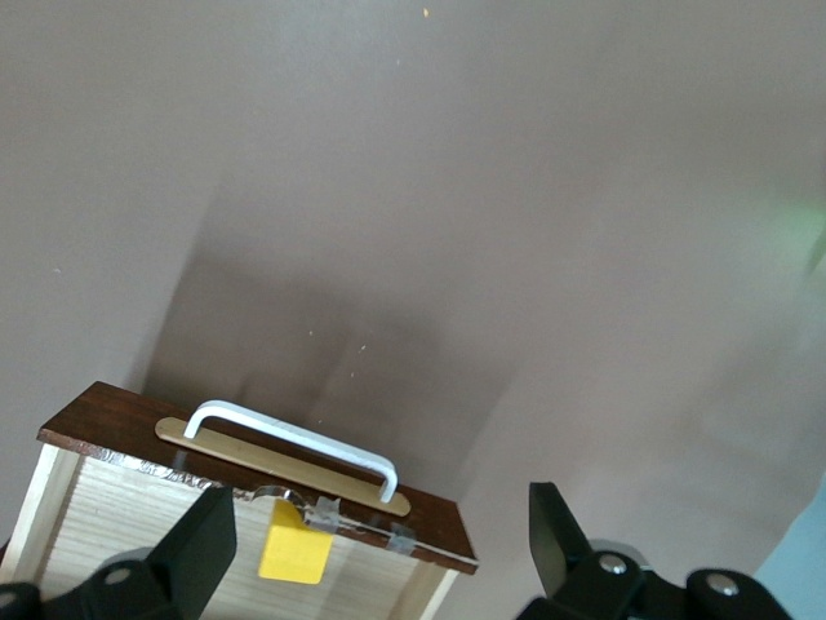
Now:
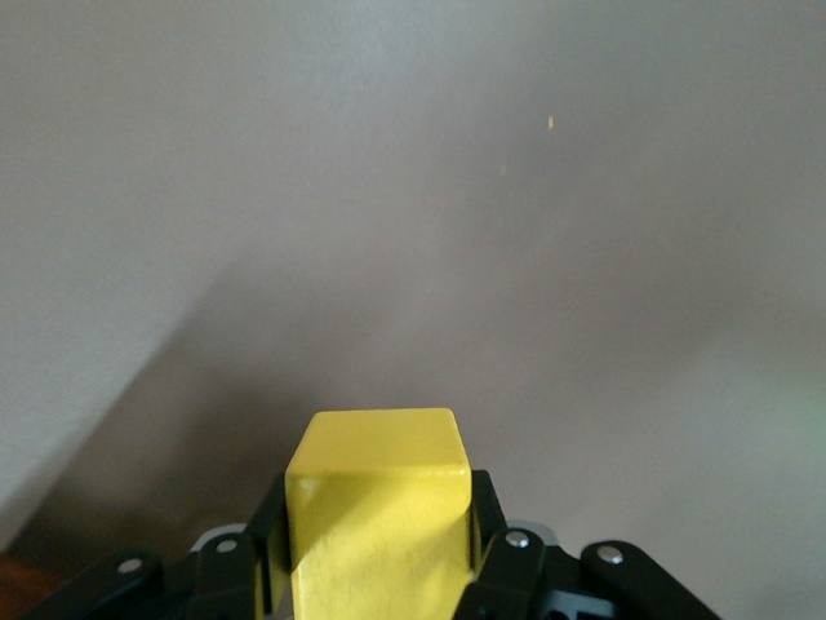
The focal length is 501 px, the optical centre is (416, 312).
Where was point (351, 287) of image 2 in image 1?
[304, 182]
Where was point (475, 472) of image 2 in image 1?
on the gripper
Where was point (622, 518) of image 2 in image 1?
[576, 324]
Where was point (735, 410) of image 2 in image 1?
[650, 213]
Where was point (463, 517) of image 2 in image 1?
moved
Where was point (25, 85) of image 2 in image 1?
[48, 94]
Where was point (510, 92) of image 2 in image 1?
out of view
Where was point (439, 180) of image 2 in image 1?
[345, 83]
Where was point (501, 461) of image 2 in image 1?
[459, 294]
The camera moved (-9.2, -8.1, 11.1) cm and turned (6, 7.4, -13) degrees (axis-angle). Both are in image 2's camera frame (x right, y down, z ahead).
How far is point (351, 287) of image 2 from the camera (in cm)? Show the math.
In image 1: (304, 182)
Lens distortion: small
With the camera's turn undone = (304, 182) rotated by (-6, -7.4, 13) degrees = (265, 204)
Disparity in x = 265 - 351 = -86 px
Pixels from centre = 265 - 416 = -151 px
Depth = (focal length * move right - pixels from centre * move ahead) / disparity = (501 * (-9.2) - (-151) * 11.1) / (-86) = (-4609.2 - (-1676.1)) / (-86) = -2933.1 / (-86) = 34.1 cm
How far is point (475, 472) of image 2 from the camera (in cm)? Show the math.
In image 1: it moves with the camera, so can't triangulate
Depth by eye ≈ 15.5 cm
